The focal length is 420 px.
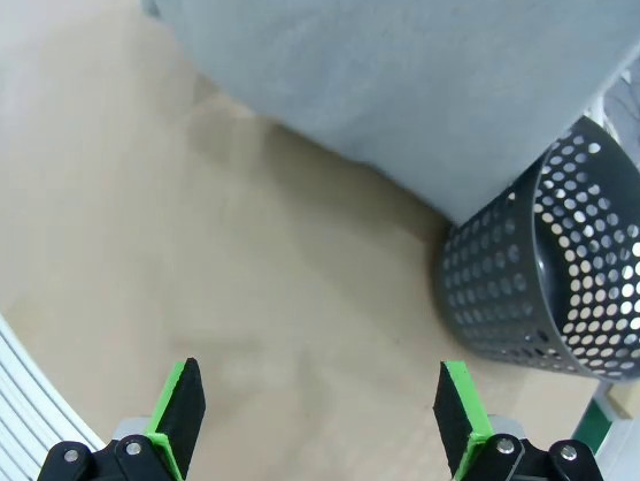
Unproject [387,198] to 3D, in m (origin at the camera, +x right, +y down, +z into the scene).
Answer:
(0.079, -0.049, 0.483)

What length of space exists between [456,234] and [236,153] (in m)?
0.256

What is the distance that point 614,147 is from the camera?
13.89 inches

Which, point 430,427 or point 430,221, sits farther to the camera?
point 430,221

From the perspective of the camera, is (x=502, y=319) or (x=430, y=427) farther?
(x=430, y=427)

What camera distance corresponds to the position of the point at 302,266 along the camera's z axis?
1.437 ft

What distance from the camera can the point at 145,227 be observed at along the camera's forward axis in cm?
40.8

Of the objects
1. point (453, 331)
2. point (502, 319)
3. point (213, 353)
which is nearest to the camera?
point (502, 319)

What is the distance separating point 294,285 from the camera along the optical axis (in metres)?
0.430

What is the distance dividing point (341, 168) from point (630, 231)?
34.8 cm

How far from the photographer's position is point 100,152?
0.415 metres

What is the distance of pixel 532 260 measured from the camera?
277 mm

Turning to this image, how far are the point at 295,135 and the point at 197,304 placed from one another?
22.2cm

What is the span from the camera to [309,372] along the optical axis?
410 millimetres

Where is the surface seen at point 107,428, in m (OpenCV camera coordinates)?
(-0.211, 0.184, 0.346)

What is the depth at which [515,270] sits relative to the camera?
0.303 metres

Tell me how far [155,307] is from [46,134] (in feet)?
0.817

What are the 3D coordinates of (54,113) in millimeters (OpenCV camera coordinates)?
(-317, -155, 413)

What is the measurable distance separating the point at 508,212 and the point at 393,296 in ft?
0.587

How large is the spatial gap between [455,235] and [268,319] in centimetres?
21.4

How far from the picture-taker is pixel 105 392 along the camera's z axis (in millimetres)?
355

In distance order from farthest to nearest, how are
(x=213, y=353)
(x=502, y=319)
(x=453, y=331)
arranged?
(x=453, y=331)
(x=213, y=353)
(x=502, y=319)

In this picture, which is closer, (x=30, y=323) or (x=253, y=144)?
(x=30, y=323)
